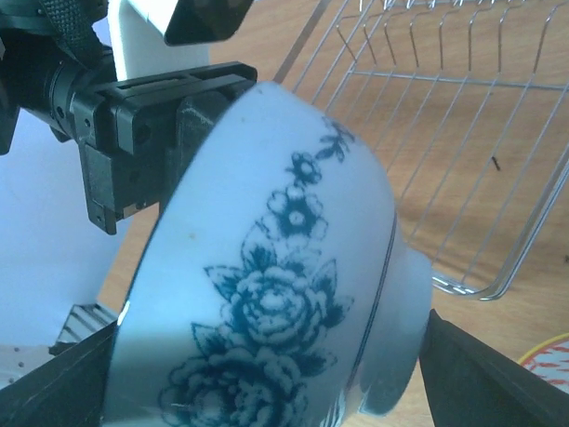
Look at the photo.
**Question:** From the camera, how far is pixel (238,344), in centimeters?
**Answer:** 6.3 cm

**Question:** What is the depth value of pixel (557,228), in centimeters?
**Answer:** 30.1 cm

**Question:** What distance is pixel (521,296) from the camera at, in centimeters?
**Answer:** 29.8 cm

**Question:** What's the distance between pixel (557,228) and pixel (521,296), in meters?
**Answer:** 0.064 m

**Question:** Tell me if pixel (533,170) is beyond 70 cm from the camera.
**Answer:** no

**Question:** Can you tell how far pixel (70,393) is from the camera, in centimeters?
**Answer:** 6.4 cm

